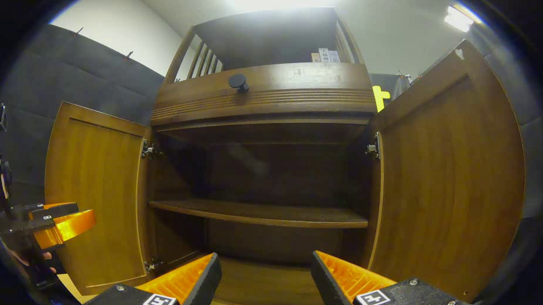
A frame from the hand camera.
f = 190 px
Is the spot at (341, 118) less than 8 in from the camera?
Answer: no
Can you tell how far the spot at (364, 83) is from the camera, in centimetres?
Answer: Depth: 30.6 cm.
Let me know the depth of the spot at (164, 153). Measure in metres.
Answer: About 0.427 m from the camera.
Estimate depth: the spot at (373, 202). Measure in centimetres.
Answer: Maybe 25.7 cm.
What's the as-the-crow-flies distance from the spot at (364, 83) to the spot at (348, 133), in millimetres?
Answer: Around 129 mm.
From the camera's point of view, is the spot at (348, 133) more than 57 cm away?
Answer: no
